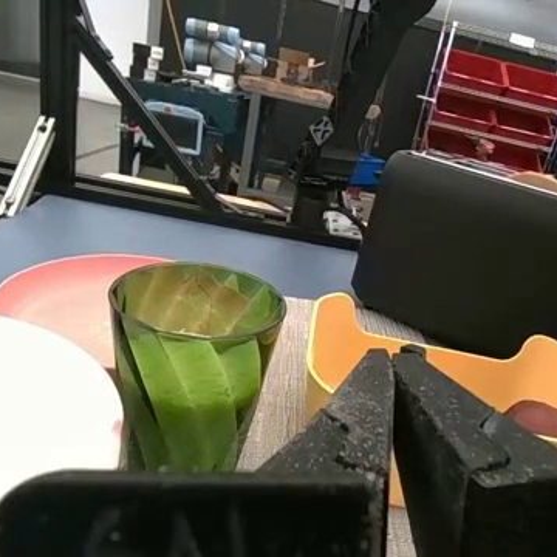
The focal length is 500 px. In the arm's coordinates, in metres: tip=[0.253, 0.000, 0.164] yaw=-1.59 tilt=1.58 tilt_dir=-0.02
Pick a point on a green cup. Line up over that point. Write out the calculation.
Green cup: at (197, 311)
Going straight down, the gripper lands: below the picture
Offset right in the picture: about -0.078 m
Offset up in the picture: about 0.178 m
Picture right, in the arm's axes = (cos(yaw), sin(yaw)) = (cos(-1.59), sin(-1.59)) = (-0.019, -1.000)
Picture up, in the arm's axes = (-sin(yaw), cos(yaw)) = (1.000, -0.019)
Move = offset right * picture right + offset up * picture up = -0.078 * (-0.019, -1.000) + 0.178 * (1.000, -0.019) = (0.179, 0.075) m
New position = tip + move = (0.253, 0.000) + (0.179, 0.075) = (0.432, 0.075) m
Distance to move = sqrt(0.179^2 + 0.075^2) = 0.194 m
Lined up to begin with (within 0.02 m)? 0.194 >= 0.02, so no
